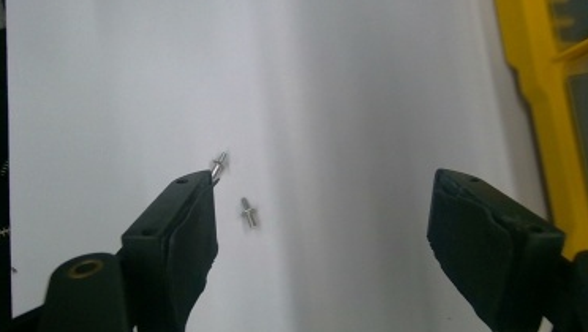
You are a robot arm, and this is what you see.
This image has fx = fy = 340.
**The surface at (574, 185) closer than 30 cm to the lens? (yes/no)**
yes

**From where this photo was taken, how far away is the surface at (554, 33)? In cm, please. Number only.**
20.7

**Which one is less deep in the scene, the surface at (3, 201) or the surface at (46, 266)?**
surface at (46, 266)

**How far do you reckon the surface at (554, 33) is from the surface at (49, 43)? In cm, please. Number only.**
30.3

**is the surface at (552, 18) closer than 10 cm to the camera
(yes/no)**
no

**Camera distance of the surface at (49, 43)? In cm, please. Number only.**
20.5

